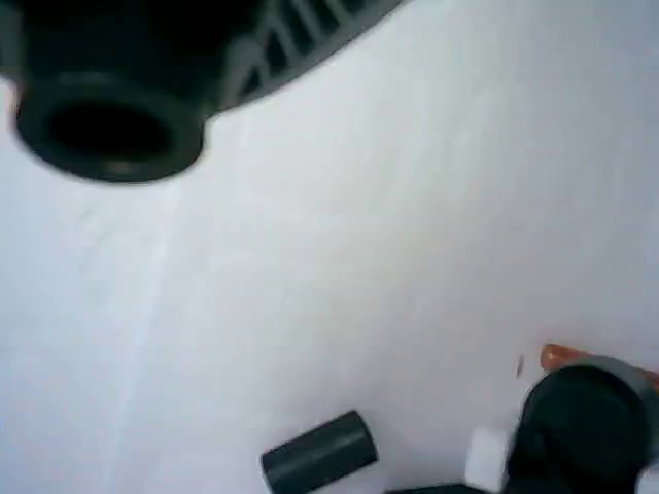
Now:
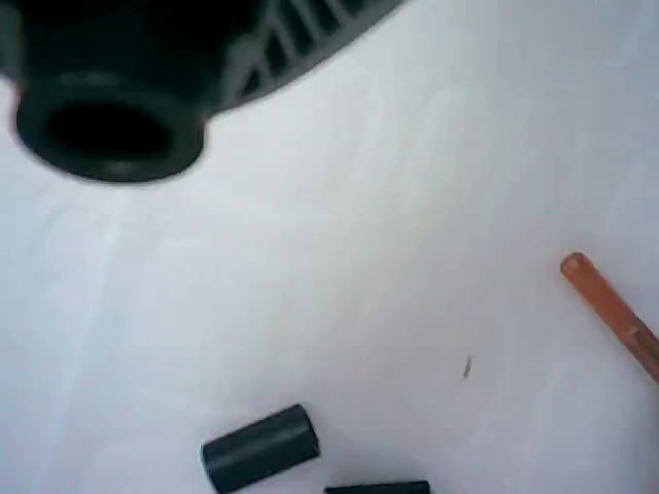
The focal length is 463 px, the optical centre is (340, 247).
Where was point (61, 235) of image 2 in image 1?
[33, 244]
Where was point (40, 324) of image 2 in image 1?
[16, 335]
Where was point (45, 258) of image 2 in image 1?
[18, 268]
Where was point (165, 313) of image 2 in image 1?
[142, 318]
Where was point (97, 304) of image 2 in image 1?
[72, 312]
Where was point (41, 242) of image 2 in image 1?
[13, 252]
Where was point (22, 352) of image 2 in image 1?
out of view
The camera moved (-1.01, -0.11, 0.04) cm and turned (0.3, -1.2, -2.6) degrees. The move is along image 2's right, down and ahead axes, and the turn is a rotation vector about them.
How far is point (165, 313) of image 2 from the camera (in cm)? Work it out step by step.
Same point in image 1: (142, 318)
Lens distortion: small
Without the rotation = (142, 318) rotated by (-0.3, 1.2, 2.6) degrees = (150, 311)
Shift in x = 150 − 165 = -15 px
Pixels from centre = 150 − 340 = -190 px
Depth = (focal length × move right − pixels from centre × move ahead) ÷ shift = (463 × (-1.01) − (-190) × 0.04) ÷ (-15) = (-467.63 − (-7.6)) ÷ (-15) = -460.03 ÷ (-15) = 30.7 cm
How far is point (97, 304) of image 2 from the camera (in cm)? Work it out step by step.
Same point in image 1: (72, 312)
Lens distortion: small
Without the rotation = (72, 312) rotated by (-0.3, 1.2, 2.6) degrees = (82, 302)
Shift in x = 82 − 97 = -15 px
Pixels from centre = 82 − 340 = -258 px
Depth = (focal length × move right − pixels from centre × move ahead) ÷ shift = (463 × (-1.01) − (-258) × 0.04) ÷ (-15) = (-467.63 − (-10.32)) ÷ (-15) = -457.31 ÷ (-15) = 30.5 cm
